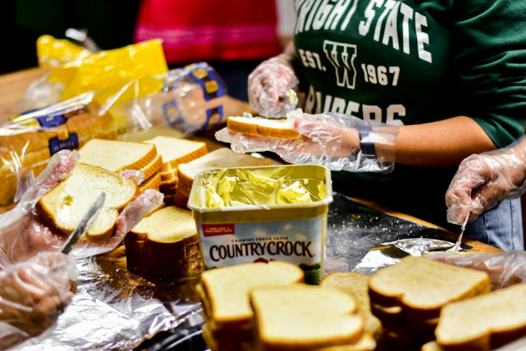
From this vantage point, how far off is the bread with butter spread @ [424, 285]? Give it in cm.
around 84.3 centimetres
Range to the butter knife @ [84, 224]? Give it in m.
around 0.925 metres
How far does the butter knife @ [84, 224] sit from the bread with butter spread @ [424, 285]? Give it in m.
around 0.402 metres
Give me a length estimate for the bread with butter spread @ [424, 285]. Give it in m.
around 0.130 metres
